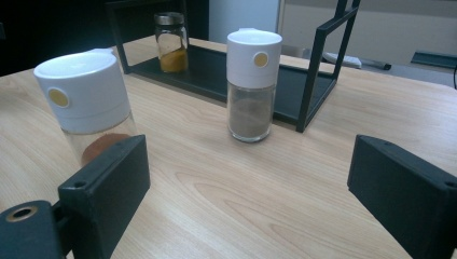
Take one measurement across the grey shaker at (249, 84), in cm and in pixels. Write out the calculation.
Physical size ≈ 5.7 cm
Edge pixels: (228, 83), (275, 86)
Size in pixels = √((275 - 228)² + (86 - 83)²) = 47 px
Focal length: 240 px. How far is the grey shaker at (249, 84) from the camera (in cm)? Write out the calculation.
Depth = focal length × physical size / size in pixels = 240 × 5.7 / 47 = 29.1 cm
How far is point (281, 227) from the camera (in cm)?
22.0
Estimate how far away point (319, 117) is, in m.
0.383
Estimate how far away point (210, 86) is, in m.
0.439
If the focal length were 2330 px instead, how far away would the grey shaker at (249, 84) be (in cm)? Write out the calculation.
Depth = focal length × physical size / size in pixels = 2330 × 5.7 / 47 = 282.6 cm
